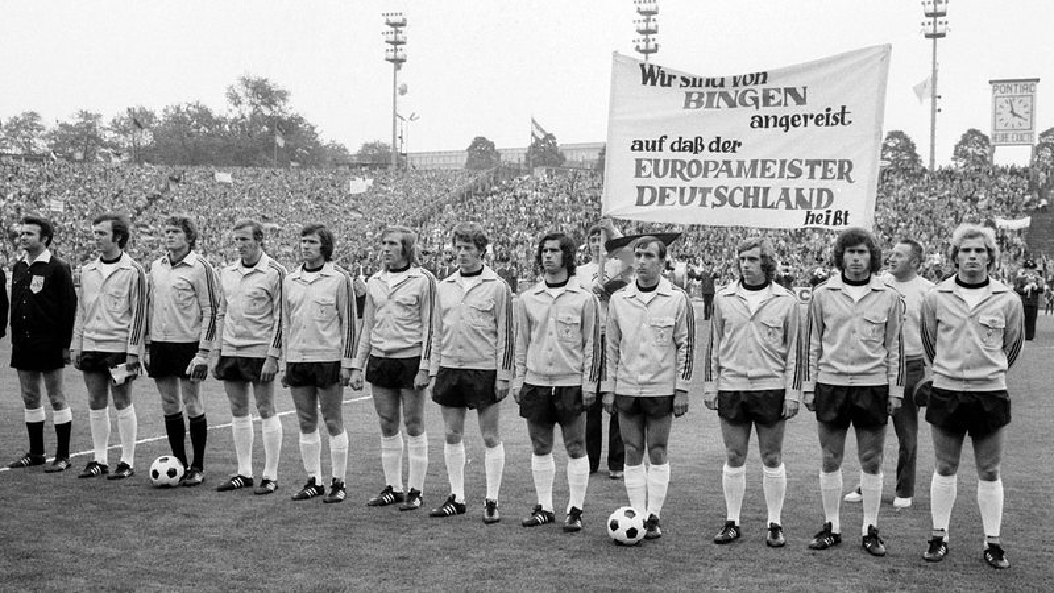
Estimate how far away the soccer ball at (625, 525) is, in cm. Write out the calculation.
Opposite edges: (625, 506), (625, 545)
Physical span ~ 26.1 cm
Apparent span = 545 - 506 = 39 px
Focal length ~ 1030 px
Depth = focal length * physical span / apparent span = 1030 * 26.1 / 39 = 689.3 cm
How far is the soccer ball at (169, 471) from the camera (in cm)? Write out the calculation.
Opposite edges: (149, 471), (184, 471)
Physical span ~ 29.4 cm
Apparent span = 184 - 149 = 35 px
Depth = focal length * physical span / apparent span = 1030 * 29.4 / 35 = 865.2 cm
